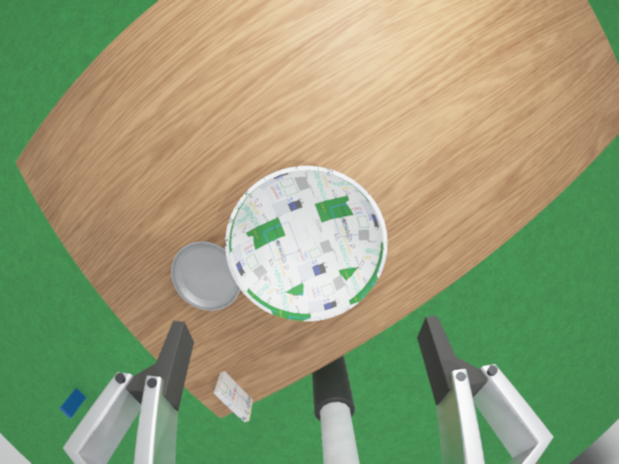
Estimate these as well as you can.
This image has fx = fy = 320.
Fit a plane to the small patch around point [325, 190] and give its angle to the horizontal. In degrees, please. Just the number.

41

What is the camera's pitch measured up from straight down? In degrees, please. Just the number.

14

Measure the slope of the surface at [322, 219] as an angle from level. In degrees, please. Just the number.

0

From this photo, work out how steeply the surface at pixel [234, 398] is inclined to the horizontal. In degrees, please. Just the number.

90

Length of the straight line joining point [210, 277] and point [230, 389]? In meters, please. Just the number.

0.24

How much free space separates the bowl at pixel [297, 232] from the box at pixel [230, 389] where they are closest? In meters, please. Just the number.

0.22

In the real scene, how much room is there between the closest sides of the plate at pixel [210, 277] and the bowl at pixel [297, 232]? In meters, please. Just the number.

0.03

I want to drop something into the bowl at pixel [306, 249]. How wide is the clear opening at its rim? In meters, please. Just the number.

0.22

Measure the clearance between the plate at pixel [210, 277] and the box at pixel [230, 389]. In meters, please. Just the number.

0.15

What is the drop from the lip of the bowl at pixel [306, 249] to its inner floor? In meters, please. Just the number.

0.08

